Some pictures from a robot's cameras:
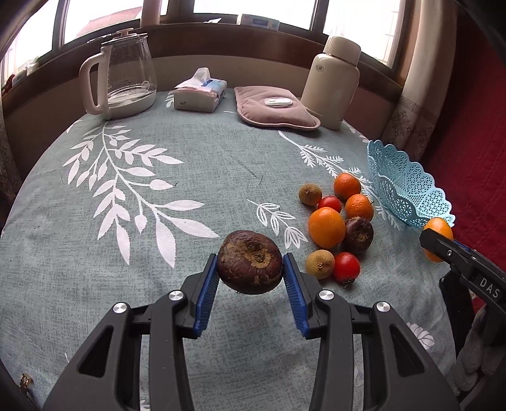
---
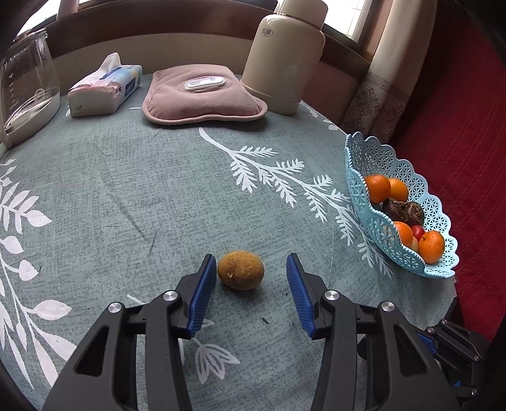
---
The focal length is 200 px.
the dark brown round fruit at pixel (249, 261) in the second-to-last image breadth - 38 mm.
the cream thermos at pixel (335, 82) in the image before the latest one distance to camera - 349 mm.
